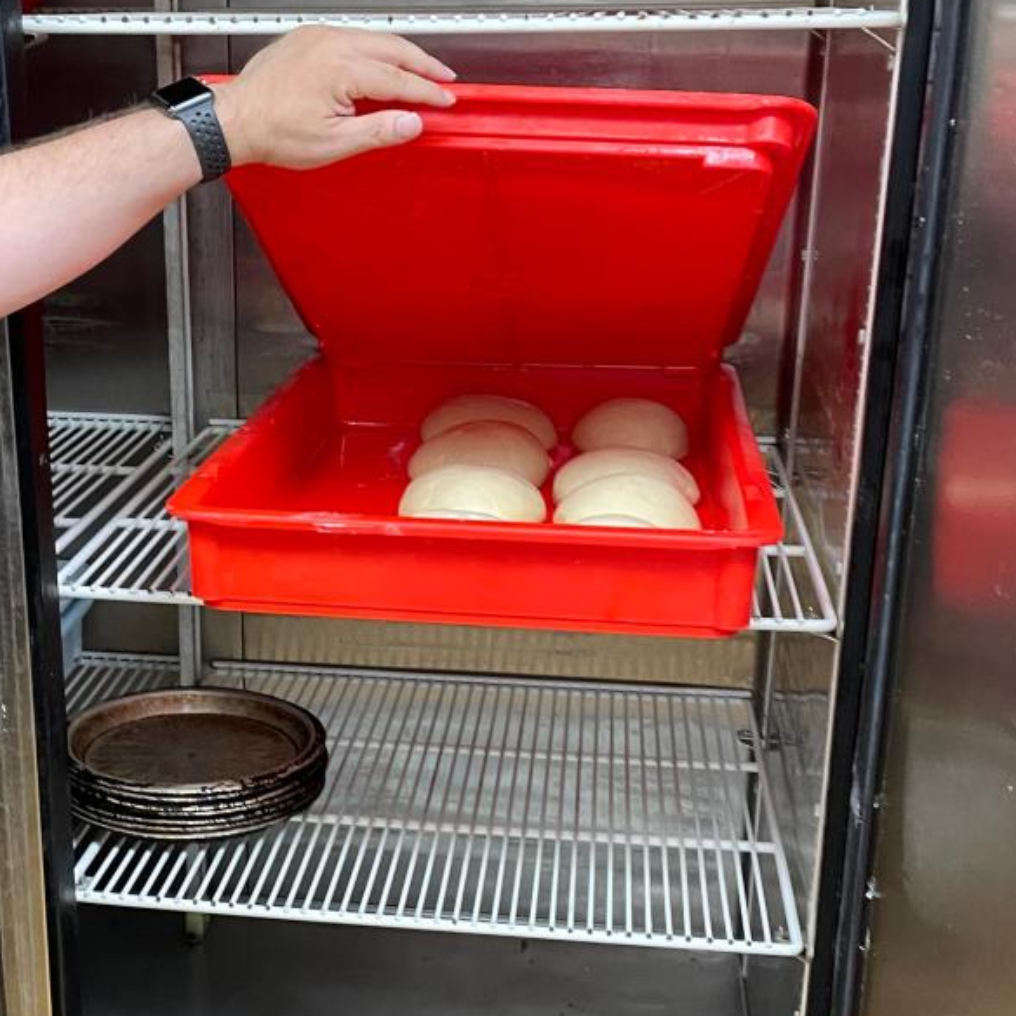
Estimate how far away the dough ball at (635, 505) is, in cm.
133.2
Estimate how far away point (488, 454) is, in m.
1.463
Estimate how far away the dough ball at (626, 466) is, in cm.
141.6
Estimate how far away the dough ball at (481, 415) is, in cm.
155.1
